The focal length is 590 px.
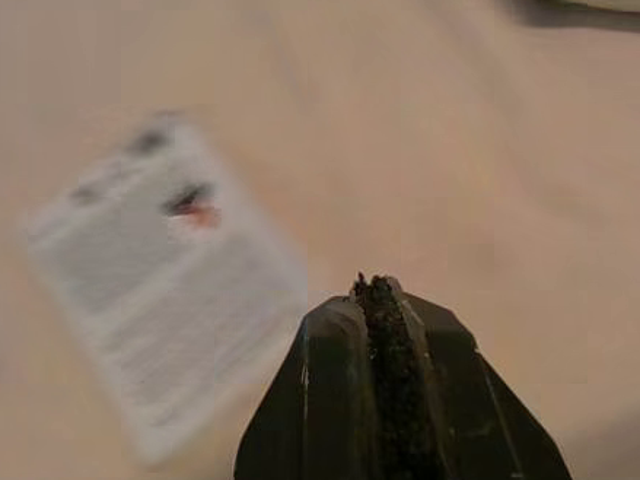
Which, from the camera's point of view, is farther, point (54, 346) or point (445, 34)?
point (445, 34)

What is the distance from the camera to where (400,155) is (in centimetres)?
35.4

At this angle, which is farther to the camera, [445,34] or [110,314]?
[445,34]

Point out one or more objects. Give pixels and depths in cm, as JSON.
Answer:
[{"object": "booklet", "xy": [162, 275], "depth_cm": 32.6}]

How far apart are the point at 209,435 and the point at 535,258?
19.3 cm

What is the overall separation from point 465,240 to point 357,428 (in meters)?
0.273

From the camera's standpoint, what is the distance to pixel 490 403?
0.070m

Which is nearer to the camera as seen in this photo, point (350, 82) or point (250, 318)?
point (250, 318)

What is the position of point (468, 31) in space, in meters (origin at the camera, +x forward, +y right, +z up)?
(0.392, 0.097, 0.136)

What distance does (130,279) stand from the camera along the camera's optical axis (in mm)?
328

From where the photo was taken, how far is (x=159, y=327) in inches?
12.33

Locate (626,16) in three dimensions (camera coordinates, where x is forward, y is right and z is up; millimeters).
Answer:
(381, 193, 141)

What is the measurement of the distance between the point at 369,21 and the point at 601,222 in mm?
202

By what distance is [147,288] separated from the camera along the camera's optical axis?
0.324m

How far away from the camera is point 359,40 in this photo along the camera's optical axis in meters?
0.400

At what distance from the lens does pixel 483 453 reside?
6.3 cm

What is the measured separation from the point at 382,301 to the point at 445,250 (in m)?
0.242

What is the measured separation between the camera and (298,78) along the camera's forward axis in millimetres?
389
